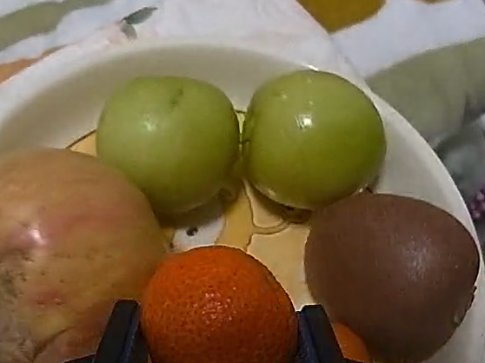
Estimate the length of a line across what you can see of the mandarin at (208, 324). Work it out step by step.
Physical span ≈ 3.2 cm
Opposite edges: (142, 327), (298, 321)
Apparent span = sqrt((298 - 142)^2 + (327 - 321)^2) = 156 px
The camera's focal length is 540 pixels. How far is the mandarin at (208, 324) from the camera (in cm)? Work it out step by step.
Distance from the camera = focal length * physical span / apparent span = 540 * 3.2 / 156 = 11.1 cm
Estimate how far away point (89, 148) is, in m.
0.221
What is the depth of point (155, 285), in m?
0.109
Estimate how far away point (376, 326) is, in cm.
15.9
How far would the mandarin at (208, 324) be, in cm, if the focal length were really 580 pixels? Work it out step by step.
Distance from the camera = focal length * physical span / apparent span = 580 * 3.2 / 156 = 11.9 cm
